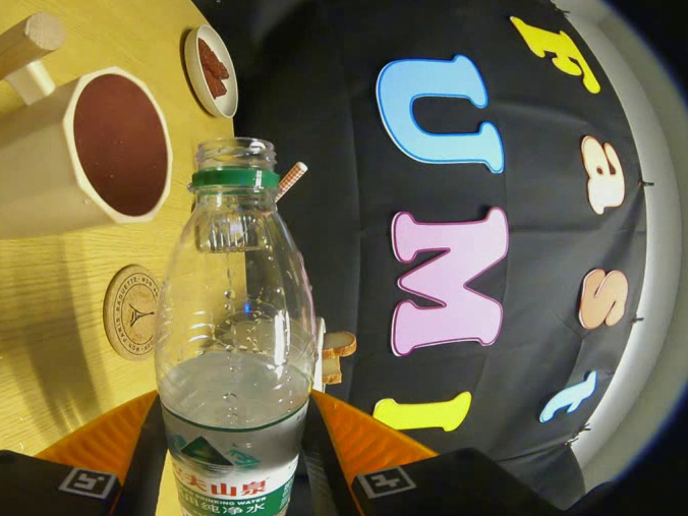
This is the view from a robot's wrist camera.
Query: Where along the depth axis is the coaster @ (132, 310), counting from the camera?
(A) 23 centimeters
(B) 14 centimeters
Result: A
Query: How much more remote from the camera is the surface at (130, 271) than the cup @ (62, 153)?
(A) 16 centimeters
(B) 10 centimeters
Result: A
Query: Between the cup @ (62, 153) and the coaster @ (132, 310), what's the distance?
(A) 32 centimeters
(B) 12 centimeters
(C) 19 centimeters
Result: C
